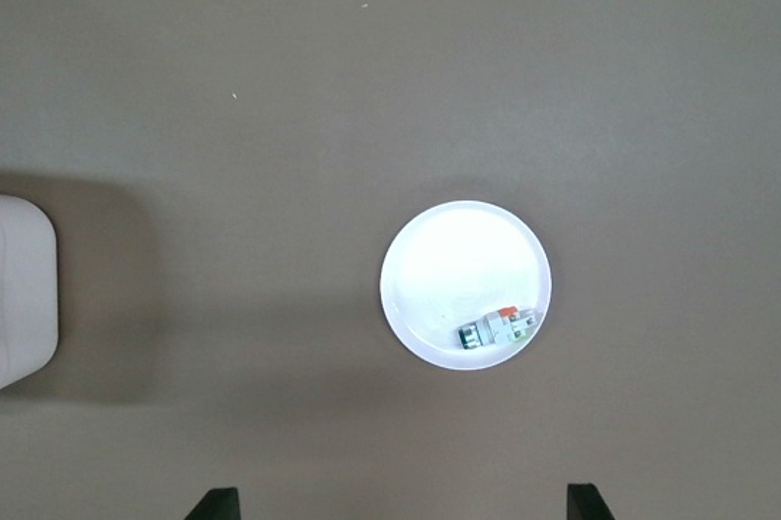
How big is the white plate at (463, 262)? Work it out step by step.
Physical size ≈ 18.6 cm
Edges: (380, 285), (550, 285)
Apparent size = 550 − 380 = 170 px
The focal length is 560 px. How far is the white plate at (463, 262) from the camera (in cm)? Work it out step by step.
Distance from the camera = focal length × physical size / apparent size = 560 × 18.6 / 170 = 61.3 cm
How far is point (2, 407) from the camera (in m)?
0.642
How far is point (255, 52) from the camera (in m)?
0.584
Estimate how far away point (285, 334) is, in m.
0.628
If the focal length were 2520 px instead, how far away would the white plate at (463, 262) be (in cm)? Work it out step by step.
Distance from the camera = focal length × physical size / apparent size = 2520 × 18.6 / 170 = 275.7 cm
